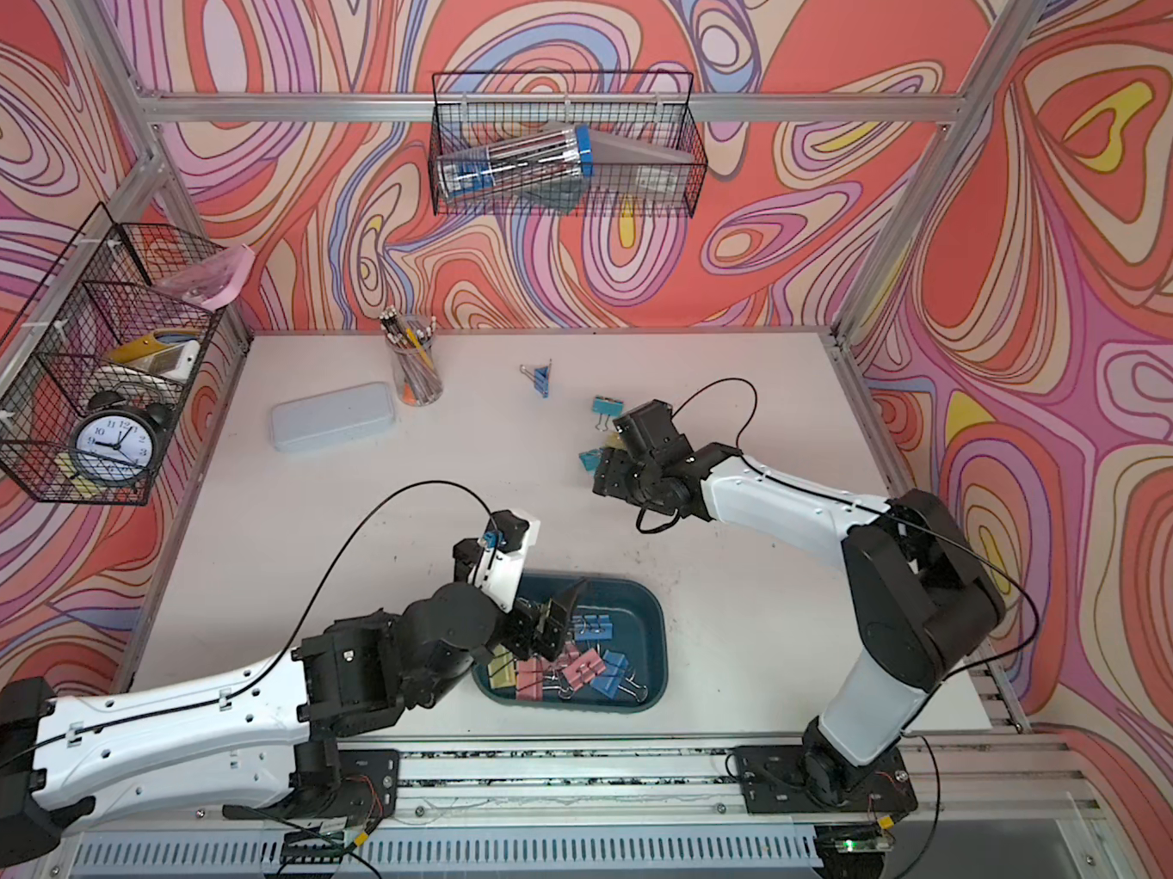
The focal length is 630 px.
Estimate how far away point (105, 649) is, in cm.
85.3
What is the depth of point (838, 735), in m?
0.637
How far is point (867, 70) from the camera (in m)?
0.902
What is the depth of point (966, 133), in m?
0.925
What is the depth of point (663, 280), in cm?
118.6
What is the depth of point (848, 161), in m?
1.005
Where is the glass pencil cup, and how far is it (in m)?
(417, 365), 1.054 m
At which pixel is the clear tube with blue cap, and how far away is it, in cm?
(562, 154), 79.6 cm
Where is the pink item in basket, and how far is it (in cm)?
(212, 281), 78.5 cm
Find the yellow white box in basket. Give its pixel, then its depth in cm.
(171, 352), 75.9 cm
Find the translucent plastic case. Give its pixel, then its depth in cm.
(333, 416), 108.6 cm
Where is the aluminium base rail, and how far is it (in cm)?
(571, 800), 74.2 cm
